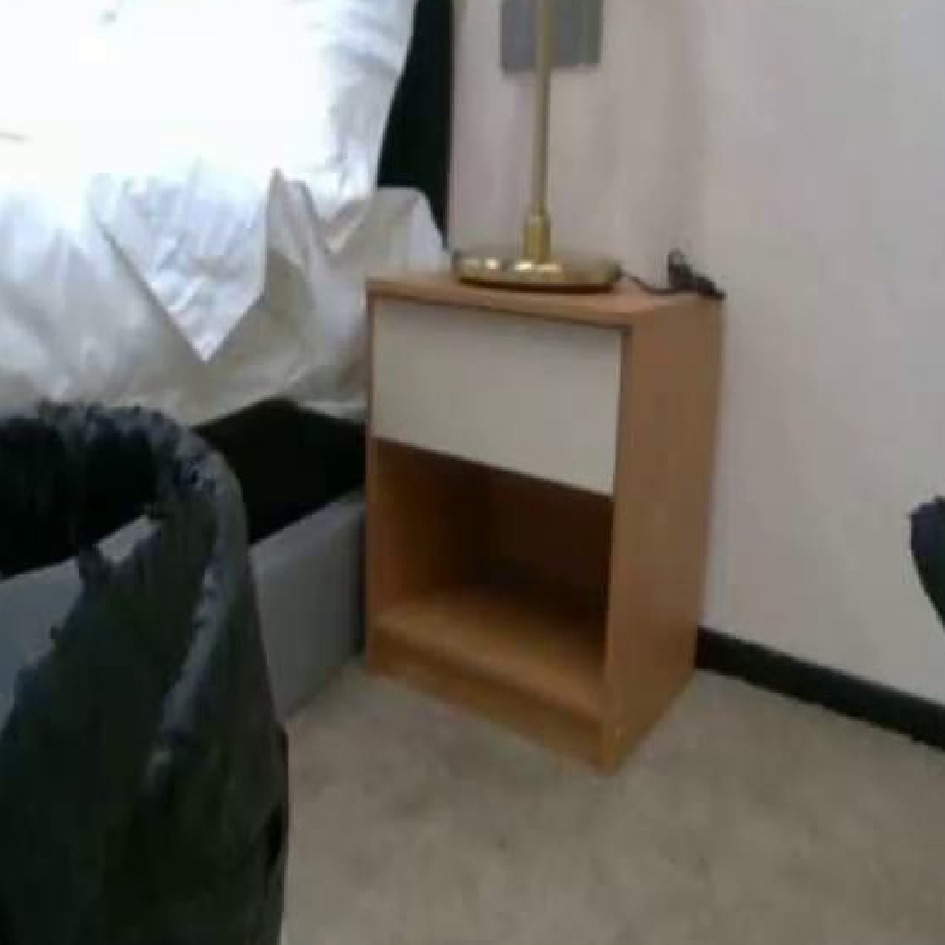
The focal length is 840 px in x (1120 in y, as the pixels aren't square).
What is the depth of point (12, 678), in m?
0.082
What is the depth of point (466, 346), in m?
1.058
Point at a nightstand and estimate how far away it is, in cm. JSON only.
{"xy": [543, 423], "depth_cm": 101.5}
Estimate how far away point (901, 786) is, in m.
1.054
